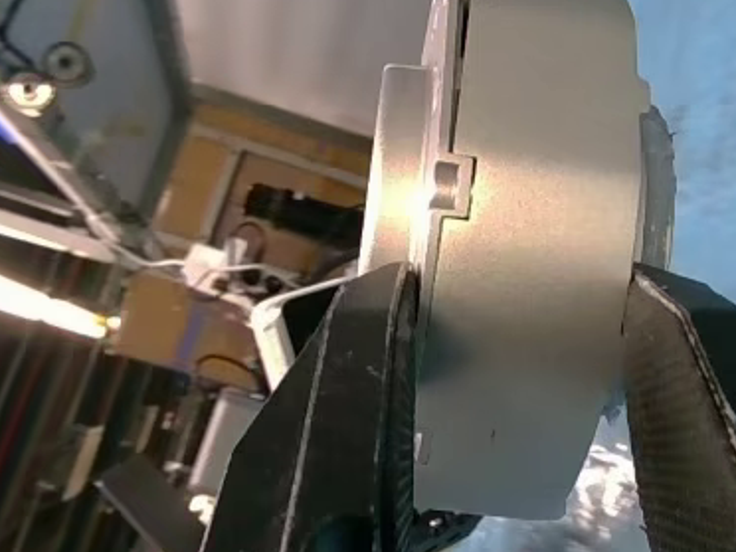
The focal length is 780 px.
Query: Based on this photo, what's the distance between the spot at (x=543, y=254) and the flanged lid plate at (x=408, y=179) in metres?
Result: 0.021 metres
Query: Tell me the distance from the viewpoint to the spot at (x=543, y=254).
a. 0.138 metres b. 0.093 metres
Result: b.
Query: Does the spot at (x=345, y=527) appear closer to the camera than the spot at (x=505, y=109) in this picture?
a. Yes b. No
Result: a.
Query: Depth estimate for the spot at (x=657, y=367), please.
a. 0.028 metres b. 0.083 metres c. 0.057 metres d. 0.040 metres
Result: b.
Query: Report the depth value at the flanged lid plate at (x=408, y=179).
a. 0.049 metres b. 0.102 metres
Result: b.
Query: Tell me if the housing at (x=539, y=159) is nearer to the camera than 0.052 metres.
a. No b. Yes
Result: a.
